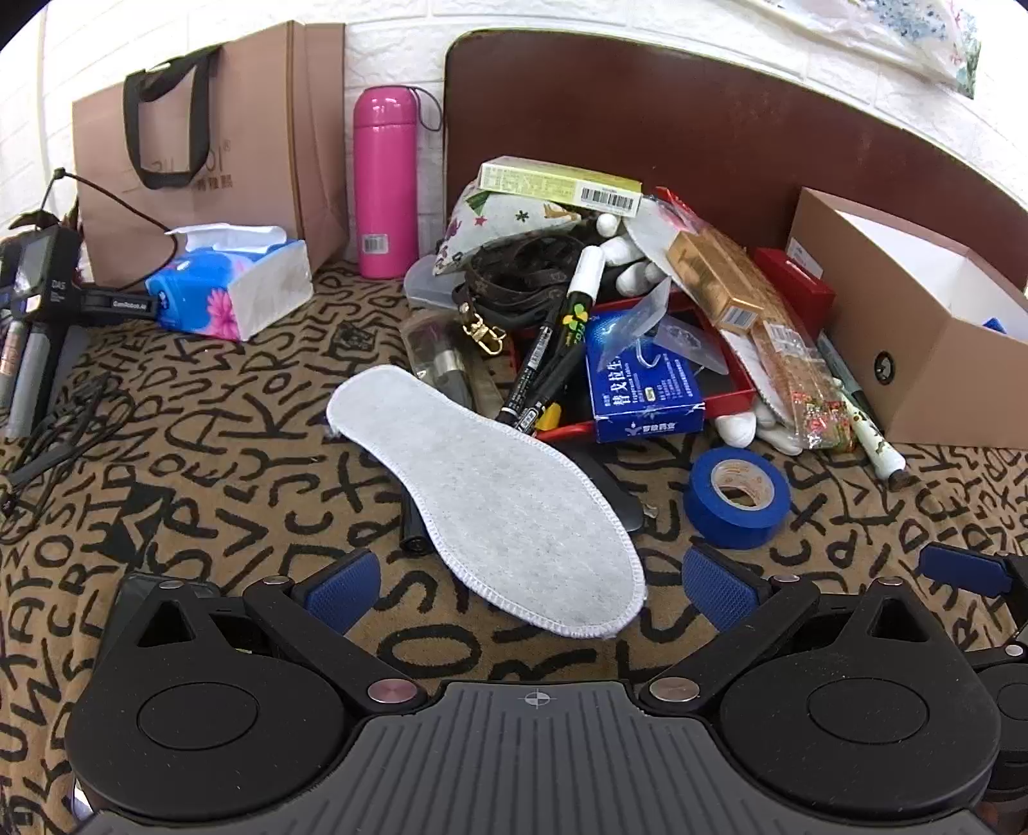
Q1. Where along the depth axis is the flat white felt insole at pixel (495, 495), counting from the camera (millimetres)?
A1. 219

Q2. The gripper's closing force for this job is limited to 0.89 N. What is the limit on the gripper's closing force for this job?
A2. 0.89 N

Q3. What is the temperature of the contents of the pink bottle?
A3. The temperature of the contents cannot be determined from the photo.

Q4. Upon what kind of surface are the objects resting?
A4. A brown cloth with black lettering

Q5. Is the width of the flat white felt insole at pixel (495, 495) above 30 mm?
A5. Yes

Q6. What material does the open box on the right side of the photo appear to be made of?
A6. Cardboard

